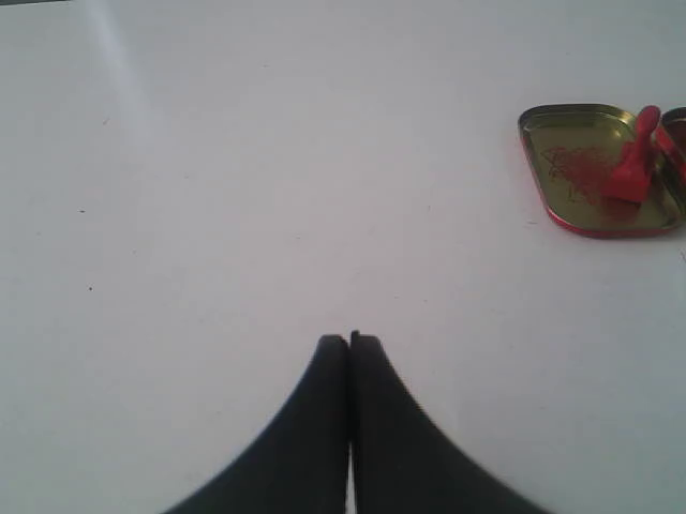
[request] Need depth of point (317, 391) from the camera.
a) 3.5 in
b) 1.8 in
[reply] a
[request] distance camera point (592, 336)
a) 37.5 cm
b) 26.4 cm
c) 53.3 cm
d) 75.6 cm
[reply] b
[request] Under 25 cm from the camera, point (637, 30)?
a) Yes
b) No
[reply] b
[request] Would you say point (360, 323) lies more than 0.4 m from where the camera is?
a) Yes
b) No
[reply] b
